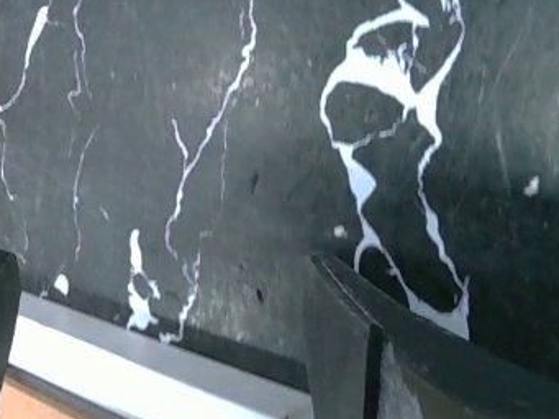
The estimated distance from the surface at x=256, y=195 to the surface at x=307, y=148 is 1.7 cm.
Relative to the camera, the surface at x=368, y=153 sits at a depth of 14.5 cm.
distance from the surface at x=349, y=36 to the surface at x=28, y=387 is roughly 12.8 cm
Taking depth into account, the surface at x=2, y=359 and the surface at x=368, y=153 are 8.3 cm apart.
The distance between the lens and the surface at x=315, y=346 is 13.5 cm.
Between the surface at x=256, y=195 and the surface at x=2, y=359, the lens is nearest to the surface at x=2, y=359.
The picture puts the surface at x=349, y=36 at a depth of 14.3 cm.
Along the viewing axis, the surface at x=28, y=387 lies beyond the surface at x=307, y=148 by 4.0 cm.
